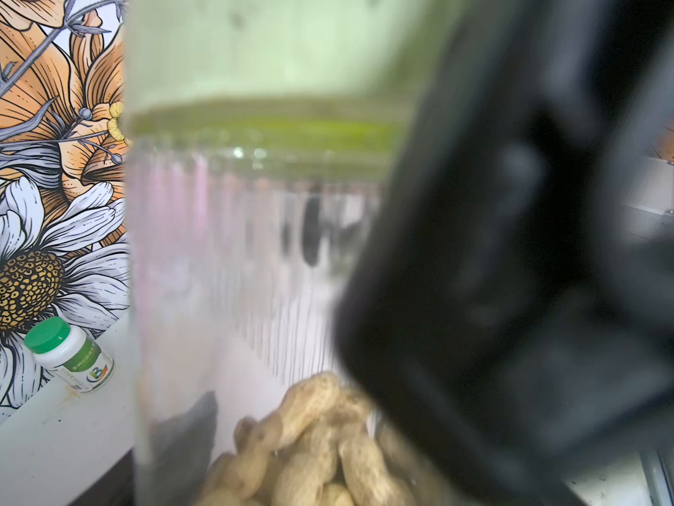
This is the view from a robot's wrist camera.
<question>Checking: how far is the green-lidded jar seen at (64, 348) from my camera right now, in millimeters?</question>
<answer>346 millimeters</answer>
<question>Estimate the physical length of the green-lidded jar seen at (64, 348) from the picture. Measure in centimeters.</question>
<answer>10.7 centimeters</answer>
